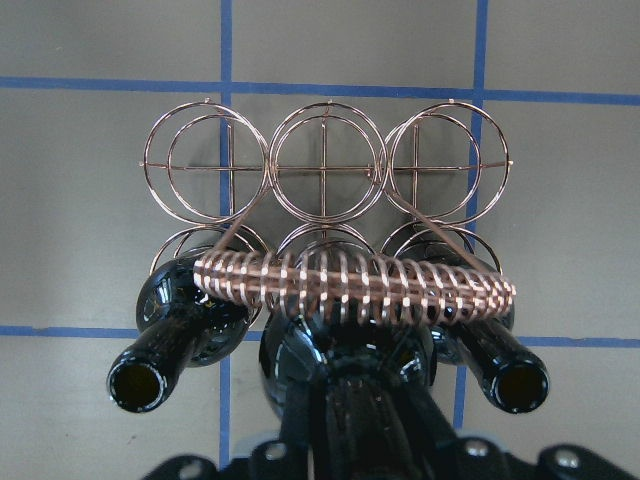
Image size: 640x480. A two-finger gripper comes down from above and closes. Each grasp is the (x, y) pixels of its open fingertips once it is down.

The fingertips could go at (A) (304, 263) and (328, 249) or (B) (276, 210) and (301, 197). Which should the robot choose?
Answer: B

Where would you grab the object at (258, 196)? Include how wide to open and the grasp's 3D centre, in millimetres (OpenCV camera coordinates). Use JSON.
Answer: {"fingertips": [[262, 116], [272, 212]], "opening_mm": 89, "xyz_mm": [-55, -68, 434]}

